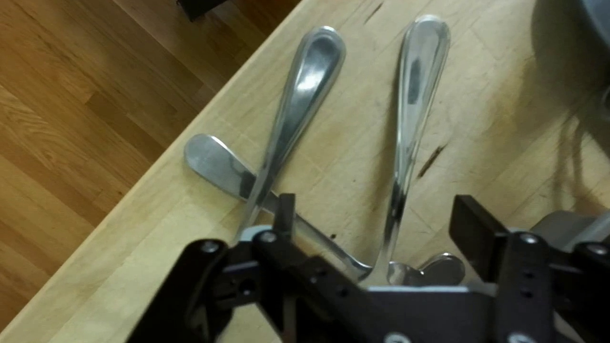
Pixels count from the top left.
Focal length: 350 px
Question: What distance separates the round-ended silver handle near (214, 164) from the camera? [centimetres] Number only.
Answer: 17.7

Question: Give me the range from the camera to the pale wooden worktop near (481, 95). [centimetres] Number only.
Answer: 18.2

Question: The point at (137, 93) — depth? [centimetres] Number only.
Answer: 103.1

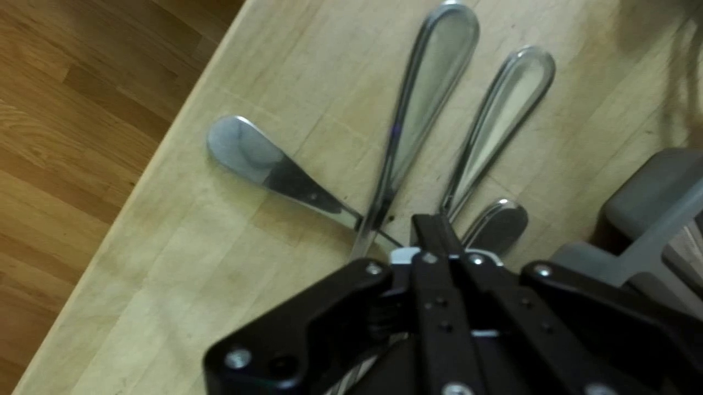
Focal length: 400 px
Question: What distance separates the crossed utensil near (300, 184) from the camera? [centimetres] Number only.
Answer: 16.6

Question: Give me the range from the camera to the handle near (498, 128). [centimetres] Number only.
Answer: 16.7

Question: The point at (85, 229) — depth? [centimetres] Number only.
Answer: 110.3

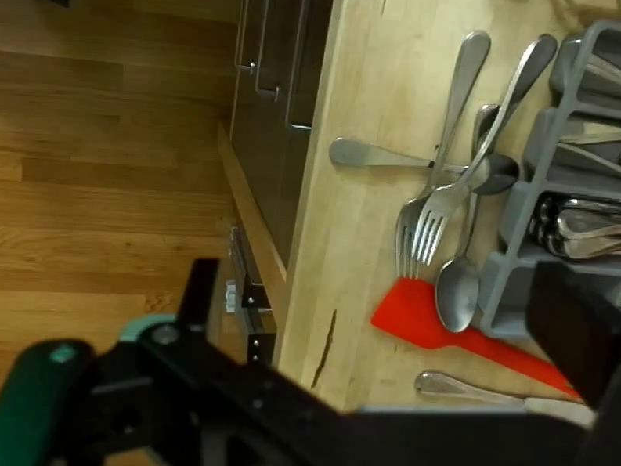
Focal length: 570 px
Question: What distance separates the red spatula near (417, 312) from the camera? [centimetres] Number only.
Answer: 51.1

Question: Give me the range from the camera to the grey cutlery tray near (522, 192). [centimetres] Number only.
Answer: 46.1

Question: The spoon near (456, 297) — depth? [centimetres] Number only.
Answer: 49.7

